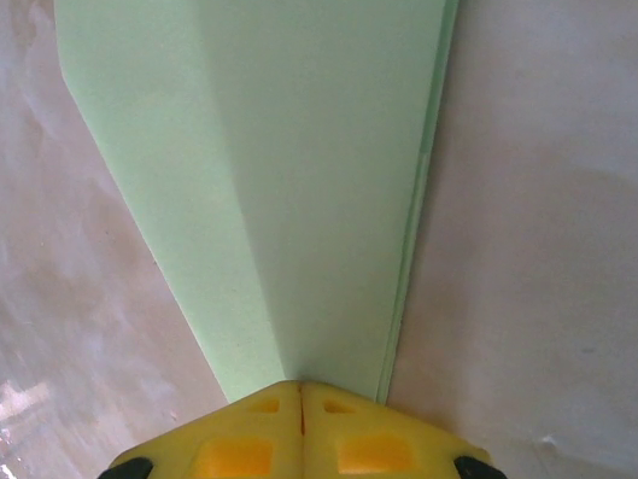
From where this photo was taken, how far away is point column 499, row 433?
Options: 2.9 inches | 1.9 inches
2.9 inches
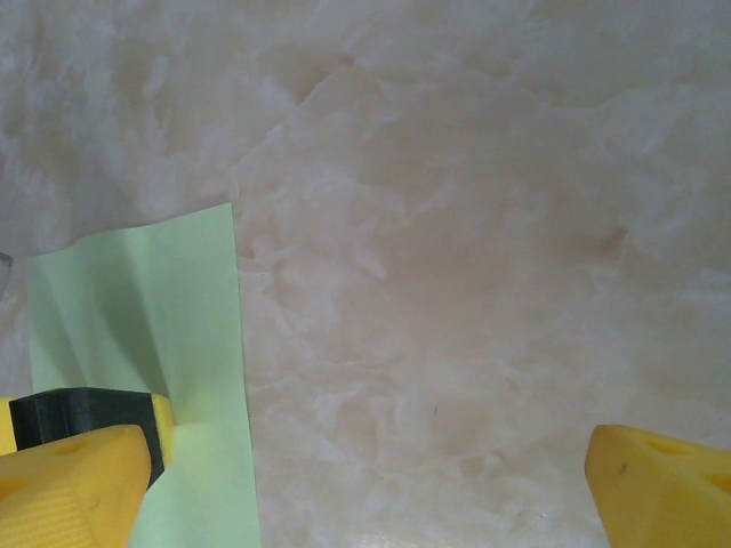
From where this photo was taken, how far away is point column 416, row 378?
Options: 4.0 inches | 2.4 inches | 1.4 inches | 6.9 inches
6.9 inches
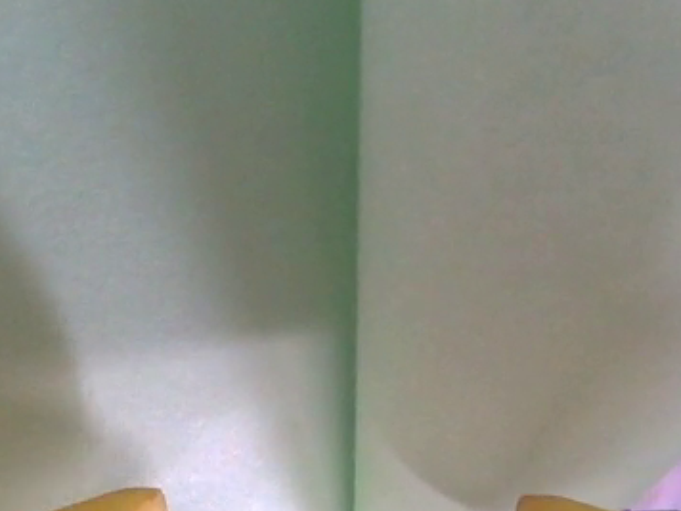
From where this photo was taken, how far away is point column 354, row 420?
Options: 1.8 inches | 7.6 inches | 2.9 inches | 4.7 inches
4.7 inches
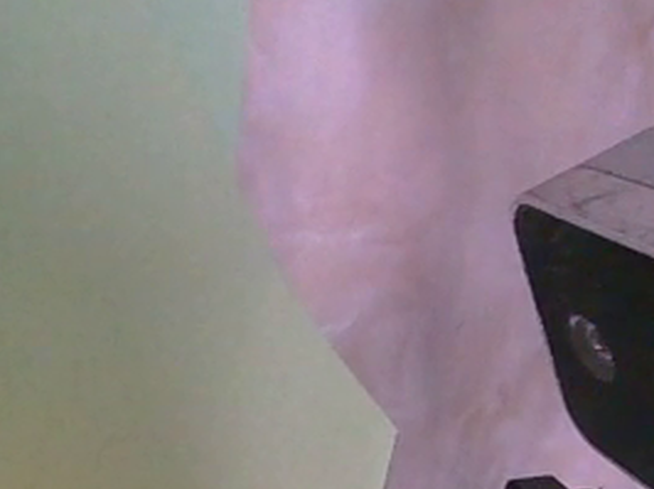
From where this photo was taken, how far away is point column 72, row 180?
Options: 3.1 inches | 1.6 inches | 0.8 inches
3.1 inches
